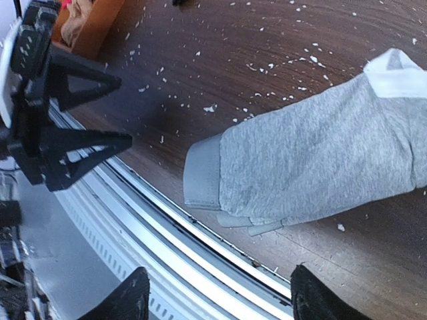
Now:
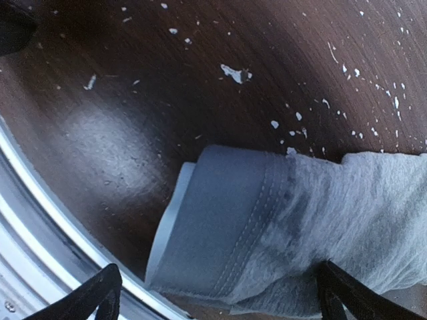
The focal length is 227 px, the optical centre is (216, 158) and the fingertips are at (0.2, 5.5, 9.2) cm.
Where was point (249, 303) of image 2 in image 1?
[234, 210]
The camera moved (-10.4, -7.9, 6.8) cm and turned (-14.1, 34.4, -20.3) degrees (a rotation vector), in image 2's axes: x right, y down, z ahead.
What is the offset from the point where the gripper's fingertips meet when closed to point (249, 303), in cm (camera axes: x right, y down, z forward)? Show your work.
Match in image 1: (234, 210)
Lens distortion: too large to triangulate
Estimated depth ~ 8.4 cm
Right of the camera ~ 1.4 cm
Down from the camera ~ 6.3 cm
From the fingertips = (right, down, depth) - fingertips = (1.4, 6.3, 8.4) - (0.2, 5.5, 9.2) = (1.2, 0.8, -0.8) cm
Between the fingers? yes
